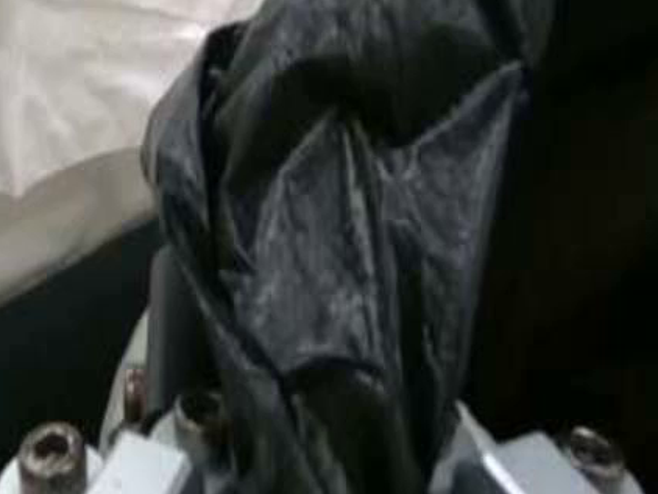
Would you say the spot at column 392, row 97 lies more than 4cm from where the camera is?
yes

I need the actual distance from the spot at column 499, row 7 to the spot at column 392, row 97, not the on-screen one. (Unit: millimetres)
17

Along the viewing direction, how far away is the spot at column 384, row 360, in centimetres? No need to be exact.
10

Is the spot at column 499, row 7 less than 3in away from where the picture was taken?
no

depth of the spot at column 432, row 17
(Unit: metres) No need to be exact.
0.10

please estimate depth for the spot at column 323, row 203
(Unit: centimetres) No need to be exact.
10

